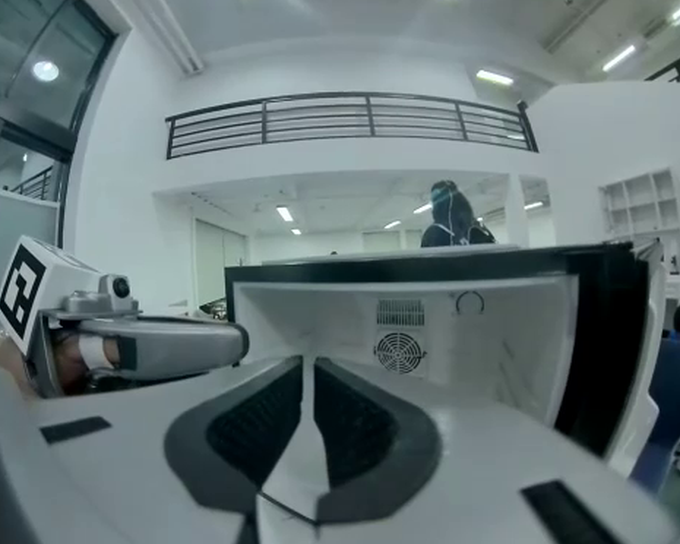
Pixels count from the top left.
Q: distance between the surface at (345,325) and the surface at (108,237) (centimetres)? Looks like 293.1 centimetres.
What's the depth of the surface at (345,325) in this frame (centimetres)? It's about 45.9 centimetres away.
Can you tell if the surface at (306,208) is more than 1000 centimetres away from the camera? No
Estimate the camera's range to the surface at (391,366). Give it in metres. 0.416 metres, roughly.
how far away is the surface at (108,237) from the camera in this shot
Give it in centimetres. Roughly 168.5 centimetres from the viewpoint.
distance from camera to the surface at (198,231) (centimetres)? 399.6 centimetres from the camera.
